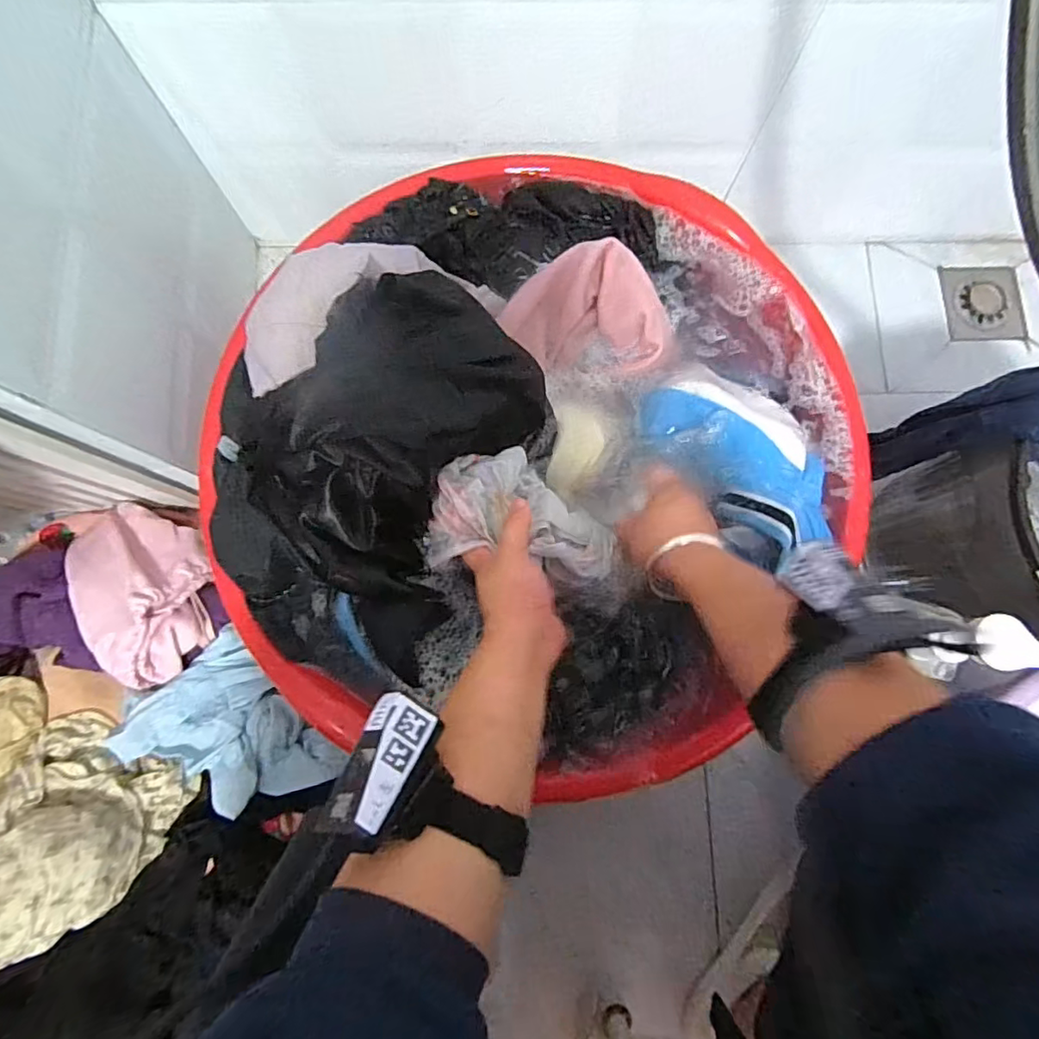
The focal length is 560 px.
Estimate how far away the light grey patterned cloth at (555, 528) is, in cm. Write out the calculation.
Edge pixels: (426, 539), (614, 539)
True size ≈ 15.4 cm
Size in pixels = 614 - 426 = 188 px
Depth = focal length · true size / size in pixels = 560 · 15.4 / 188 = 45.9 cm
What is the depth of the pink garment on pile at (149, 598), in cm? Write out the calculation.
Edge pixels: (137, 504), (137, 691)
True size ≈ 18.0 cm
Size in pixels = 691 - 504 = 187 px
Depth = focal length · true size / size in pixels = 560 · 18.0 / 187 = 53.9 cm
